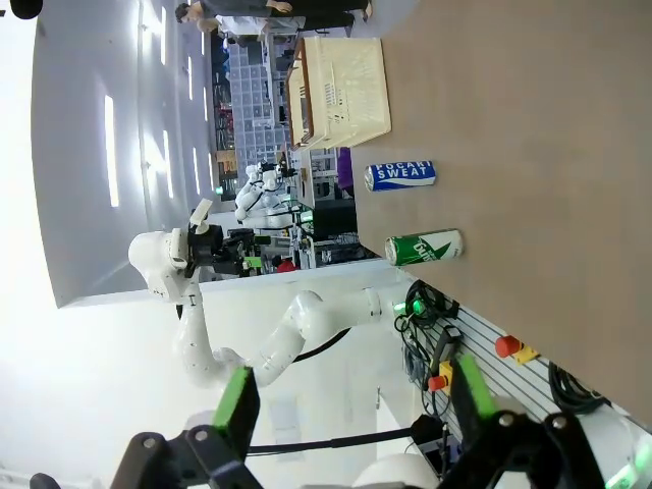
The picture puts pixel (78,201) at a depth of 2.34 metres.
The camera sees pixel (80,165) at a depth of 2.41 metres.
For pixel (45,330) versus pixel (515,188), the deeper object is pixel (45,330).
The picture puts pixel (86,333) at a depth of 1.87 metres.
